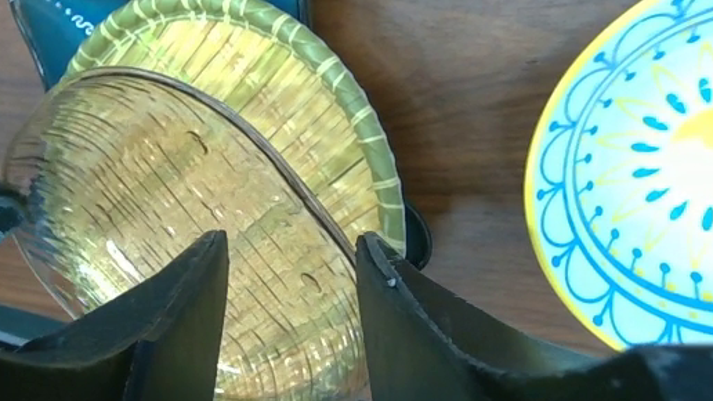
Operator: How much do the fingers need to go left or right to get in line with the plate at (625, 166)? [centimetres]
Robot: right: 11.5 centimetres
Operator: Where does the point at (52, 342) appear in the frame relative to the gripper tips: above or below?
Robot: below
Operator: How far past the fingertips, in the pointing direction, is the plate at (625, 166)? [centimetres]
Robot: 3.9 centimetres
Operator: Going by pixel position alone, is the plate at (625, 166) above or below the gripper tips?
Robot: above
